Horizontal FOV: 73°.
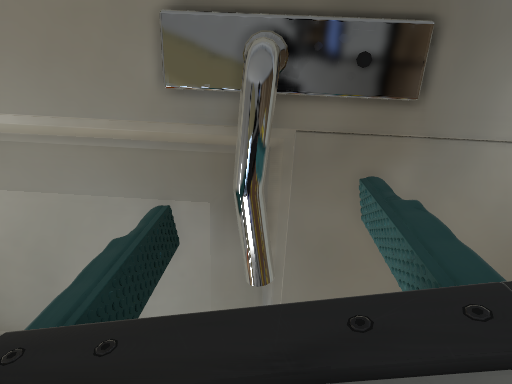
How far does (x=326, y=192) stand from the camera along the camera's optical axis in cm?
23.0

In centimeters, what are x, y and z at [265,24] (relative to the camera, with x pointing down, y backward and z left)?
(-9.1, -19.0, -0.5)

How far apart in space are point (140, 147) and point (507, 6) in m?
0.23

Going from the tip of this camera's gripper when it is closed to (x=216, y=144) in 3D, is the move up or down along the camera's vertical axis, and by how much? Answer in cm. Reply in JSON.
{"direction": "up", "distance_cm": 4.3}

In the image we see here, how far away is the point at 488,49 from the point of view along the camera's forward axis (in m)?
0.19

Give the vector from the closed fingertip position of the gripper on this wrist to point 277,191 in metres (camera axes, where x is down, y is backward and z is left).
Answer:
(-0.011, -0.051, -0.010)

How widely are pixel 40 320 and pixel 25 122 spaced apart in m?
0.17

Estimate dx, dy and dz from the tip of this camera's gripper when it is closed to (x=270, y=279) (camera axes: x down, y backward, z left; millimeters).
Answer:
(37, -3, -3)

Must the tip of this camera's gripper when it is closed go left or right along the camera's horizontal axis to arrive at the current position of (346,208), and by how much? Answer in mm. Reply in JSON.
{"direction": "right", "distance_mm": 56}

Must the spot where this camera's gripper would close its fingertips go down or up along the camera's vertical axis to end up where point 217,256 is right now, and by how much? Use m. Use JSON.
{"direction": "down", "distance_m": 0.037}

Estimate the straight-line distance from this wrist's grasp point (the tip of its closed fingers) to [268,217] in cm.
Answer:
6.6

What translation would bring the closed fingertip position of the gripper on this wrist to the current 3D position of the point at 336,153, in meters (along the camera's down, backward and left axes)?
(-0.035, -0.034, -0.046)

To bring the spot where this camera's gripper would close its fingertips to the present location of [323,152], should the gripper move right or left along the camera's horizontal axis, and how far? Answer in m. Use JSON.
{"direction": "right", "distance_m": 0.038}

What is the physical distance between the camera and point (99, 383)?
0.201ft

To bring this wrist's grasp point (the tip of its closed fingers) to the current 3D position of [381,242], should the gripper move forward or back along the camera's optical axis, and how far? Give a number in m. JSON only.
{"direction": "back", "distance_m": 0.042}

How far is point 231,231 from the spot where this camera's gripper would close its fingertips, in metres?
0.07

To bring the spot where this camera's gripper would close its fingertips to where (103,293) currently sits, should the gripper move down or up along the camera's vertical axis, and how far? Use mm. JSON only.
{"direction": "down", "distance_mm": 23}

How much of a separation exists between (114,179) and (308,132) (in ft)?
0.45

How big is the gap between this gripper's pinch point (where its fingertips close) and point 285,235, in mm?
64

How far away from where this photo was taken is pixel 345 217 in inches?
9.30
